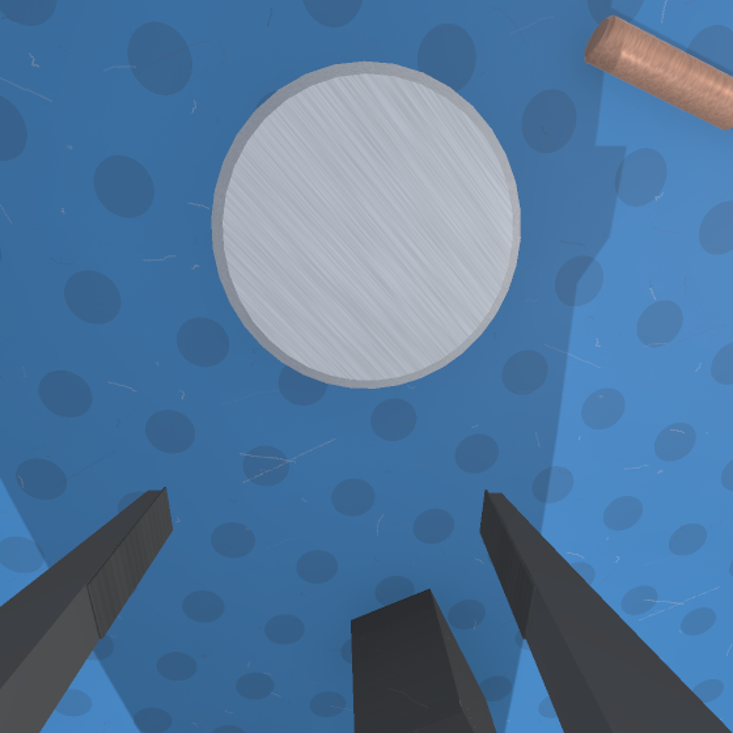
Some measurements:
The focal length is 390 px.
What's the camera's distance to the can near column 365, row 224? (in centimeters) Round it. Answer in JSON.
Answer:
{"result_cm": 10}
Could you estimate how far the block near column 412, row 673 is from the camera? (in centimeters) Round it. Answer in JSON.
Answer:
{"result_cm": 15}
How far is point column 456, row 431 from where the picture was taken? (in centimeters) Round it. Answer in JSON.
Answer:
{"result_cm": 16}
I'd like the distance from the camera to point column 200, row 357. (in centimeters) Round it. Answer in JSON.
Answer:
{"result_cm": 15}
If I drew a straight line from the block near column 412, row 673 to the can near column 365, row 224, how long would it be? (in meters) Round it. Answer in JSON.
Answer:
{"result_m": 0.17}
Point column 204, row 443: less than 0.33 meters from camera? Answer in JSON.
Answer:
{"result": true}
